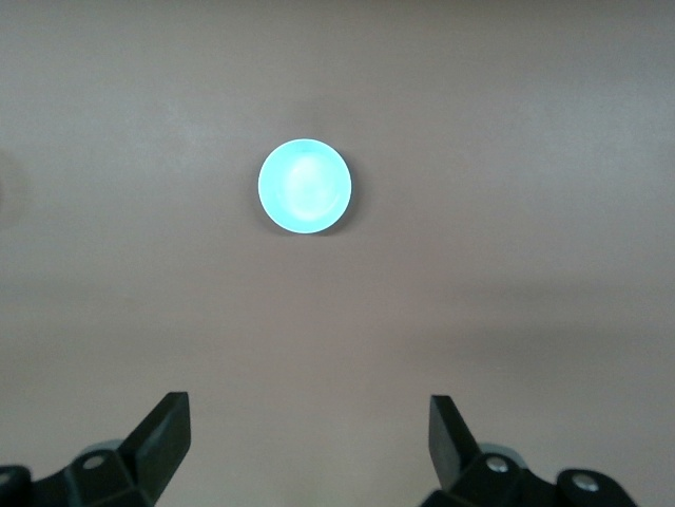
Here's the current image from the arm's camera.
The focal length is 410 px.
From this vantage point, how far off is the spot at pixel (552, 243)?
[A] 217.5 centimeters [B] 28.9 centimeters [C] 111.0 centimeters [D] 56.6 centimeters
D
Tell me how far into the scene the spot at pixel (650, 98) sits, measured from the camera.
[A] 26.0 centimeters [B] 53.1 centimeters
B
What's the depth to the spot at pixel (416, 196)?
[A] 92.6 centimeters [B] 250.8 centimeters [C] 56.2 centimeters [D] 152.4 centimeters
C
Could you estimate how far the spot at pixel (396, 236) is from the camera?
[A] 85.0 centimeters [B] 57.2 centimeters
B
Camera distance of the spot at pixel (637, 130)?
[A] 53.8 centimeters [B] 107.0 centimeters
A
Find the distance between the spot at pixel (650, 98) and the spot at pixel (280, 409).
[A] 41.4 centimeters [B] 108.9 centimeters [C] 25.5 centimeters [D] 67.1 centimeters
D
The spot at pixel (280, 409) is how far from the camera?
[A] 62.2 centimeters [B] 43.3 centimeters
A
How far off is the spot at pixel (423, 143) from whoever took this picture?
[A] 55.0 centimeters [B] 91.2 centimeters
A
